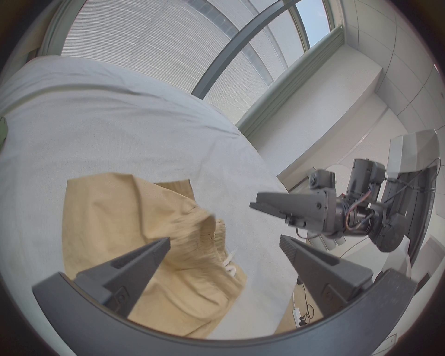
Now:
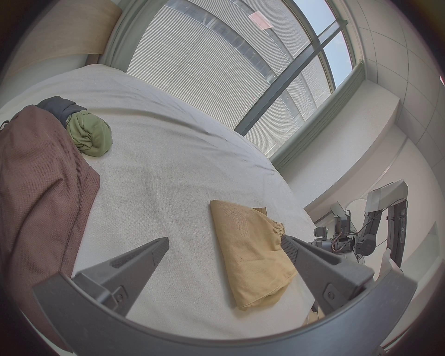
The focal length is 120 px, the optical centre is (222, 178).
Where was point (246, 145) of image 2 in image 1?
[199, 106]
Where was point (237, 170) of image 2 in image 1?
[163, 130]
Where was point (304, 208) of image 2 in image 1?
[277, 176]
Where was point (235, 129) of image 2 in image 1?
[192, 92]
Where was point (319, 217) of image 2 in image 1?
[294, 184]
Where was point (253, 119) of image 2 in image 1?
[212, 79]
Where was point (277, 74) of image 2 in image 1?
[238, 28]
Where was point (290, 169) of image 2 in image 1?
[261, 134]
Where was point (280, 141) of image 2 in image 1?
[247, 104]
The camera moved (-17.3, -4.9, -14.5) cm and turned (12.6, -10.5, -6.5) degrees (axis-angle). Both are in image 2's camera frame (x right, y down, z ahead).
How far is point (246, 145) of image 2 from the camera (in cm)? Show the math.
In image 1: (199, 106)
Lens distortion: too large to triangulate
Depth ≈ 110.6 cm
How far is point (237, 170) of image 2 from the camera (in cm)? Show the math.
In image 1: (163, 130)
Lens distortion: too large to triangulate
Depth ≈ 54.6 cm
